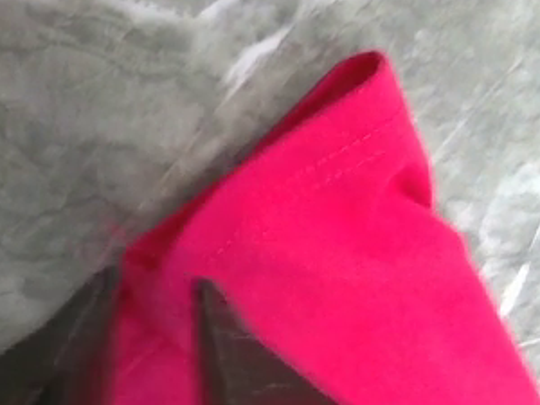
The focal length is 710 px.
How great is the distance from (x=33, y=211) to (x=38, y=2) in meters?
0.046

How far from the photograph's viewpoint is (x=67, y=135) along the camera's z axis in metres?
0.155

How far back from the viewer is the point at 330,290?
0.638 ft

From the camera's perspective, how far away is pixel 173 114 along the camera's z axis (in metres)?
0.168

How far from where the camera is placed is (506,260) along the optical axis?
0.833 feet

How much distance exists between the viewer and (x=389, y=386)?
8.67 inches

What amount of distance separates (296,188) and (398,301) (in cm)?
5.5

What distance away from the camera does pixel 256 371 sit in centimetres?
9.3

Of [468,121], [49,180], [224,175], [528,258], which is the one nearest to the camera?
[49,180]

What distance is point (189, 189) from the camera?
177 mm

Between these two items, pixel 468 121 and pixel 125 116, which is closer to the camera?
pixel 125 116

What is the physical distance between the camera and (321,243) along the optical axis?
0.188 metres

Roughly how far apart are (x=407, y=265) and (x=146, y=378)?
8.0 centimetres

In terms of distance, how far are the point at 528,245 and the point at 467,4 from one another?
0.308ft

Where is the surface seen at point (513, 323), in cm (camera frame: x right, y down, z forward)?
(8.8, 4.4, 26.8)

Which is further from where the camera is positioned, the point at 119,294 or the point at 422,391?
the point at 422,391

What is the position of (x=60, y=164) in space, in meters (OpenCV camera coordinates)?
(-0.048, -0.009, 0.156)

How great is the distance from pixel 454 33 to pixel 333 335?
92mm

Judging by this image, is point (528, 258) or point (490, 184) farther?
point (528, 258)

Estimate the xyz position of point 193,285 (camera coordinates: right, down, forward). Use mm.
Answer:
(-18, 20, 166)

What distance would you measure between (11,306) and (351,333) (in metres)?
0.096

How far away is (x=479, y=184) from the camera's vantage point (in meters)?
0.234

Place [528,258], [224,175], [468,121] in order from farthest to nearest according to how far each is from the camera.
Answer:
[528,258] → [468,121] → [224,175]
